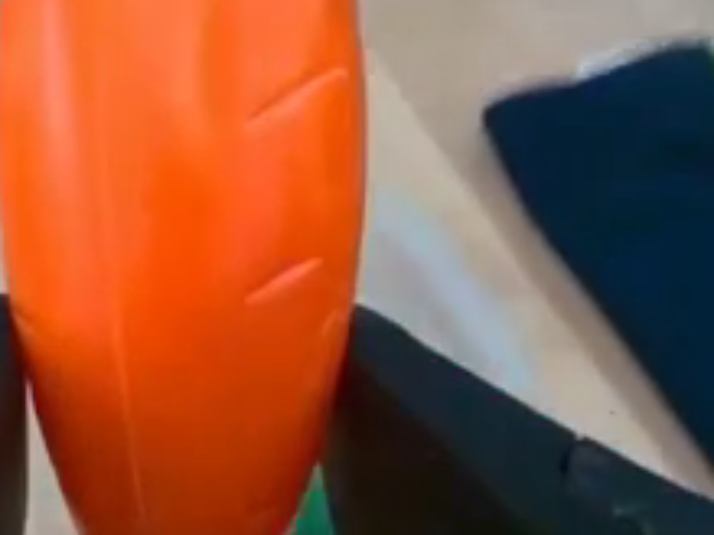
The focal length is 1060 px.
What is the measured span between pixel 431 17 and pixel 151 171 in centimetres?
52.0

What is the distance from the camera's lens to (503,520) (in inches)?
2.91

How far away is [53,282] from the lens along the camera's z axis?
89 millimetres

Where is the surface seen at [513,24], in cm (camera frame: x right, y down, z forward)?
(7.9, -12.9, 58.2)

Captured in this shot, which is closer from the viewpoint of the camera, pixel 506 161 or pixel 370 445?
pixel 370 445

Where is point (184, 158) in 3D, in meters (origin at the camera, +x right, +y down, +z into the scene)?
(-0.014, -0.009, 0.086)

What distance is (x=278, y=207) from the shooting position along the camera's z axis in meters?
0.090

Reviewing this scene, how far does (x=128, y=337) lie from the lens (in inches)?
3.46

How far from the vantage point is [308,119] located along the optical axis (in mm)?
91

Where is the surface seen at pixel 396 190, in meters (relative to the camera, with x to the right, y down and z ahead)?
(0.016, -0.037, 0.515)

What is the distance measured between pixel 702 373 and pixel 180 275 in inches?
15.27

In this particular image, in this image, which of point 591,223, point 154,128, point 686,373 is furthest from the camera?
point 591,223

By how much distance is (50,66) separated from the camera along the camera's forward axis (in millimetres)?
86

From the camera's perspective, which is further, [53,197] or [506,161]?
[506,161]

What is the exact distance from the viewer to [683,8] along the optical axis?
0.587 metres

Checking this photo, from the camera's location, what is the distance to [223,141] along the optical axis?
0.087 meters

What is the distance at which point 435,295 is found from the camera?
0.479 m

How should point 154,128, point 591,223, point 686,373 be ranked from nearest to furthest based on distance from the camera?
point 154,128, point 686,373, point 591,223

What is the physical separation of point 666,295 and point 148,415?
0.403 metres

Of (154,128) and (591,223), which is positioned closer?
(154,128)

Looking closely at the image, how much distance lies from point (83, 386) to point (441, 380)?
3.0 cm

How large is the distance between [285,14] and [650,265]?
40.8 centimetres
